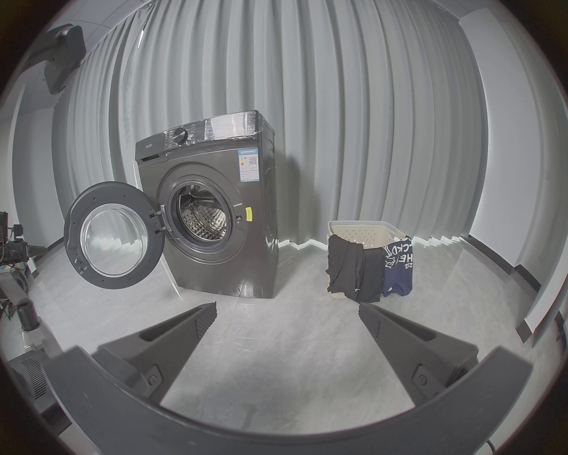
1. Tell which is farther away: the cream laundry basket or the black garment at 344,255.
cream laundry basket
2. Can you estimate how far the black garment at 344,255 is from the grey washing machine at 206,207 (mm)?
830
3. I'd like to know the width of the black garment at 344,255. (in mm)
139
